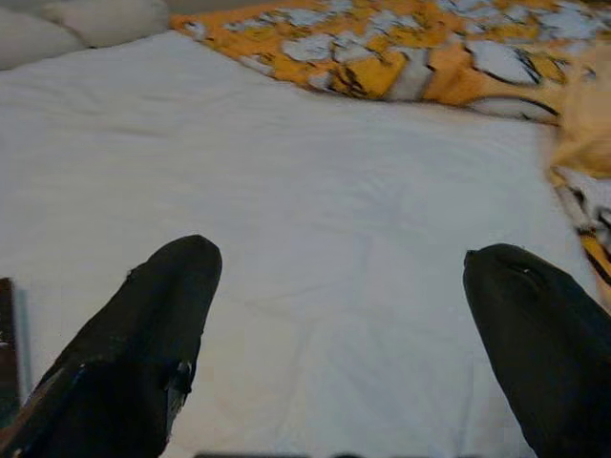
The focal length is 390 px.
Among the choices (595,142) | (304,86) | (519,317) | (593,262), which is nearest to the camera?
(519,317)

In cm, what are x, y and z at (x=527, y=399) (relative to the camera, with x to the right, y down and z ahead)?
(4.1, 3.2, 7.4)

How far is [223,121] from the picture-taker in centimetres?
58.4

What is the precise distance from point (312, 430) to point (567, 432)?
211 millimetres

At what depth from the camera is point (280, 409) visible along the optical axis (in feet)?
0.837

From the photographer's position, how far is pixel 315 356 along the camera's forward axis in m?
0.282

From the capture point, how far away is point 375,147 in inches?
19.57

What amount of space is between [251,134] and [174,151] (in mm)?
109

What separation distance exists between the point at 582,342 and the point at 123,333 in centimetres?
7.4

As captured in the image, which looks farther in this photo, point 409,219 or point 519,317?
point 409,219

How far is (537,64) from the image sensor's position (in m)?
0.543

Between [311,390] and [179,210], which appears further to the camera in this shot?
[179,210]

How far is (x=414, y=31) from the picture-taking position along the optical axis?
0.864 m

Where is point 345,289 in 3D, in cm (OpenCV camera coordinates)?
(2.8, 5.0, 32.6)

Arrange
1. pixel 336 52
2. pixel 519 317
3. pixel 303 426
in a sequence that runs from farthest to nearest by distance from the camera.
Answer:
pixel 336 52
pixel 303 426
pixel 519 317

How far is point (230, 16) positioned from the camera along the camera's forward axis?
1.065 m

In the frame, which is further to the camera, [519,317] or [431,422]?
[431,422]

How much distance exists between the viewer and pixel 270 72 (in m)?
0.718

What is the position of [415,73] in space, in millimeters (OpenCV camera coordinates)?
(152, -231, 567)

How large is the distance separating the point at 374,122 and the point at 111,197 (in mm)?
358

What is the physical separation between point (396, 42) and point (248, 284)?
2.227 ft

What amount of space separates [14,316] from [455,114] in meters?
0.560

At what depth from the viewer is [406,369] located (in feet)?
0.912
